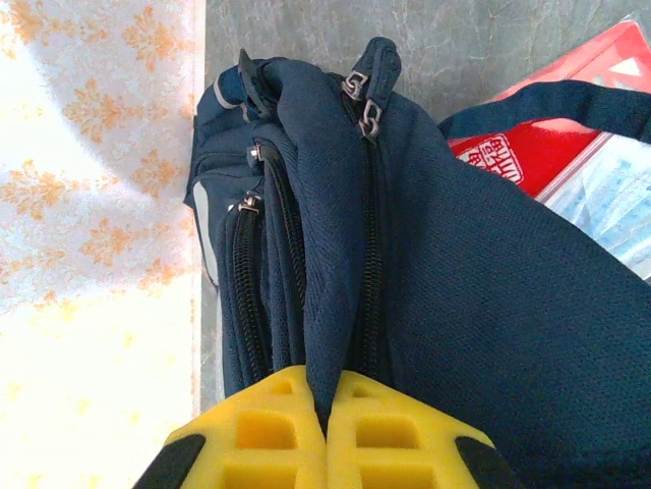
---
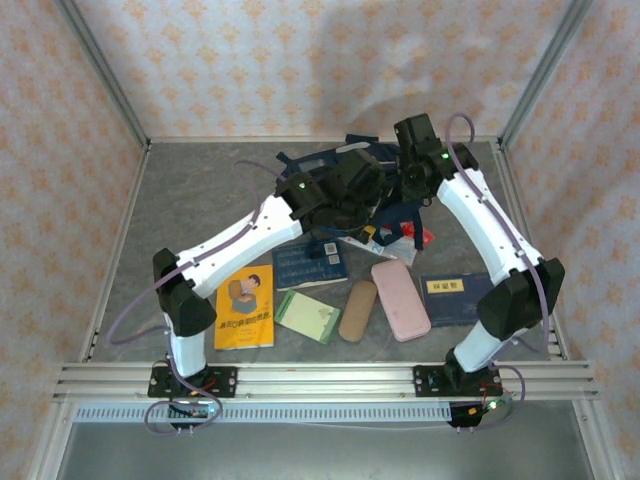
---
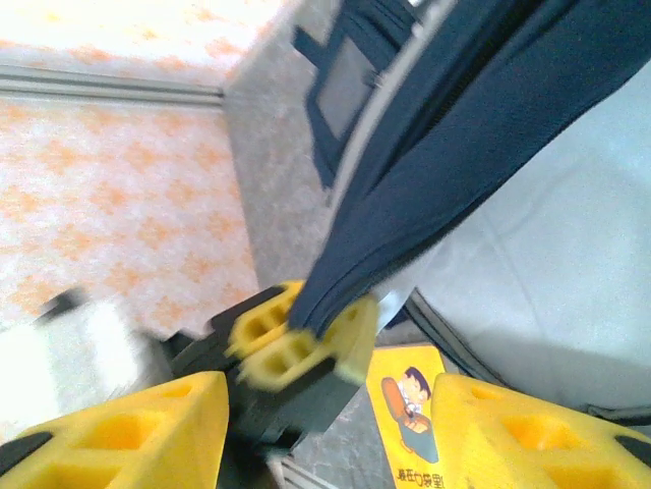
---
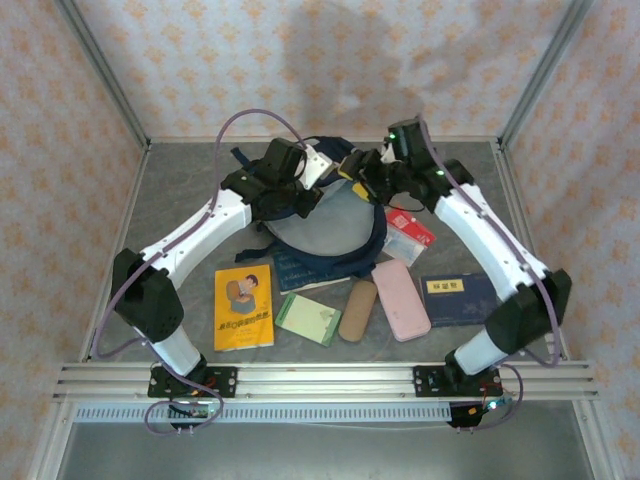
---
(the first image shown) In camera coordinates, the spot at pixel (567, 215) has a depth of 0.257 metres.
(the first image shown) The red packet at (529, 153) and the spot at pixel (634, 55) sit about 0.072 metres from each other.
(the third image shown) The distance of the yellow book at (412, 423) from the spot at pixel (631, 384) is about 0.241 metres.
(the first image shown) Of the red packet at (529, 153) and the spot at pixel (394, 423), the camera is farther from the red packet at (529, 153).
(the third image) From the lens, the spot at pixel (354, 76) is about 0.400 metres away.
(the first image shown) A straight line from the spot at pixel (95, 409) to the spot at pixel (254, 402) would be 0.557 metres long.
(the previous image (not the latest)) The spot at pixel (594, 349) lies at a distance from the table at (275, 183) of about 0.493 metres.
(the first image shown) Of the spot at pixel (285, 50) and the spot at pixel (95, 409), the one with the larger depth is the spot at pixel (95, 409).
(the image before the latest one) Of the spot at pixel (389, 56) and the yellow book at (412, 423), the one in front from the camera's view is the spot at pixel (389, 56).
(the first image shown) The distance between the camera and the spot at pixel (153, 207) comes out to 0.478 metres.
